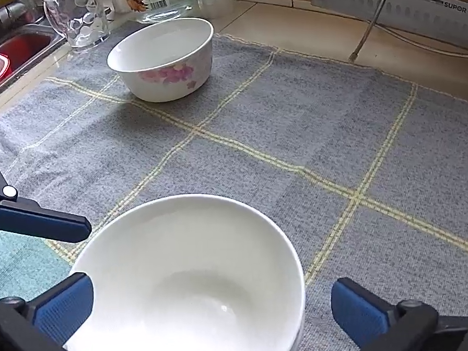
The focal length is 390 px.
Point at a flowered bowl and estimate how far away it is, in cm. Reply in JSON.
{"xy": [161, 51], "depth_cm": 40.8}
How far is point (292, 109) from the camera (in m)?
0.344
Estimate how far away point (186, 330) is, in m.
0.162
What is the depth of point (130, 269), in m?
0.170
